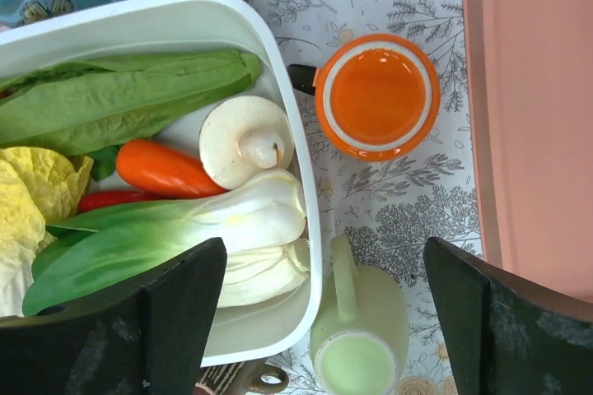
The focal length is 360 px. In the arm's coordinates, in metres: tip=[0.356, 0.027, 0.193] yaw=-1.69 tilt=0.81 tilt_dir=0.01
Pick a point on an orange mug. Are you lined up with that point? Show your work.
Orange mug: at (375, 85)
Where the gripper would land if lowered vertically: (354, 205)
Error right in the picture ≈ 0.020 m
Error up in the picture ≈ 0.087 m
Picture right, in the arm's axes = (cos(yaw), sin(yaw)) = (cos(-1.69), sin(-1.69)) = (-0.119, -0.993)
Picture up, in the arm's axes = (-sin(yaw), cos(yaw)) = (0.993, -0.119)
Move = error right × picture right + error up × picture up = 0.020 × (-0.119, -0.993) + 0.087 × (0.993, -0.119) = (0.084, -0.030) m
Target = tip + move = (0.356, 0.027) + (0.084, -0.030) = (0.440, -0.003) m
Distance to move = √(0.084² + (-0.030)²) = 0.089 m
Lined up (within 0.02 m)? 0.089 ≥ 0.02, so no
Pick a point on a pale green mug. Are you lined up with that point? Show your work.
Pale green mug: at (360, 329)
Where the gripper would land if lowered vertically: (354, 205)
Error right in the picture ≈ 0.011 m
Error up in the picture ≈ -0.074 m
Picture right, in the arm's axes = (cos(yaw), sin(yaw)) = (cos(-1.69), sin(-1.69)) = (-0.119, -0.993)
Picture up, in the arm's axes = (-sin(yaw), cos(yaw)) = (0.993, -0.119)
Move = error right × picture right + error up × picture up = 0.011 × (-0.119, -0.993) + (-0.074) × (0.993, -0.119) = (-0.075, -0.002) m
Target = tip + move = (0.356, 0.027) + (-0.075, -0.002) = (0.281, 0.025) m
Distance to move = √((-0.075)² + (-0.002)²) = 0.075 m
Lined up (within 0.02 m)? 0.075 ≥ 0.02, so no
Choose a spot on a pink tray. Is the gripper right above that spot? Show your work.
Pink tray: at (571, 57)
Where the gripper would land if lowered vertically: (354, 205)
Error right in the picture ≈ 0.171 m
Error up in the picture ≈ 0.119 m
Picture right, in the arm's axes = (cos(yaw), sin(yaw)) = (cos(-1.69), sin(-1.69)) = (-0.119, -0.993)
Picture up, in the arm's axes = (-sin(yaw), cos(yaw)) = (0.993, -0.119)
Move = error right × picture right + error up × picture up = 0.171 × (-0.119, -0.993) + 0.119 × (0.993, -0.119) = (0.098, -0.184) m
Target = tip + move = (0.356, 0.027) + (0.098, -0.184) = (0.454, -0.157) m
Distance to move = √(0.098² + (-0.184)²) = 0.208 m
Lined up (within 0.02 m)? 0.208 ≥ 0.02, so no
